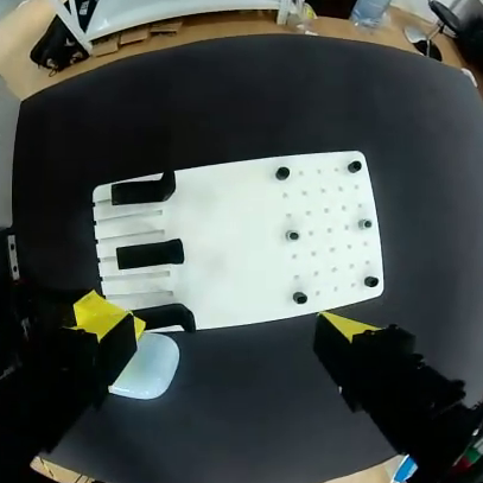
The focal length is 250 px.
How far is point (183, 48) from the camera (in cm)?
25.8
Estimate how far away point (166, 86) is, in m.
0.253
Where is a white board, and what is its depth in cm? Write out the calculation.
Pixel: (230, 213)
Endpoints: (228, 164), (248, 323)
Span in pixels = √((248 - 228)² + (323 - 164)²) = 160 px
Physical span ≈ 15.7 cm
Depth = focal length × physical span / span in pixels = 250 × 15.7 / 160 = 24.5 cm
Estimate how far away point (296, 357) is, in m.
0.234
